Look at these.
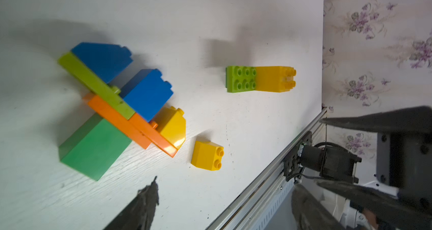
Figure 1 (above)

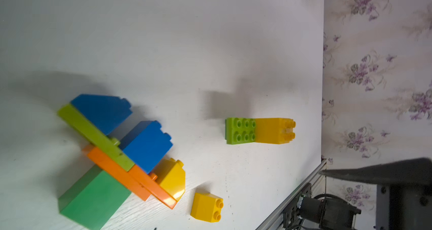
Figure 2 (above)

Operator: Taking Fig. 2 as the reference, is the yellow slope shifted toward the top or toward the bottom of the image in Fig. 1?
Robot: toward the top
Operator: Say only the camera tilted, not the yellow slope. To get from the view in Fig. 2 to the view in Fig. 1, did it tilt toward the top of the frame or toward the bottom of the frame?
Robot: toward the bottom of the frame
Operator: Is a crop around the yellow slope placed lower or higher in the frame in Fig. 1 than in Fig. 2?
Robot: higher
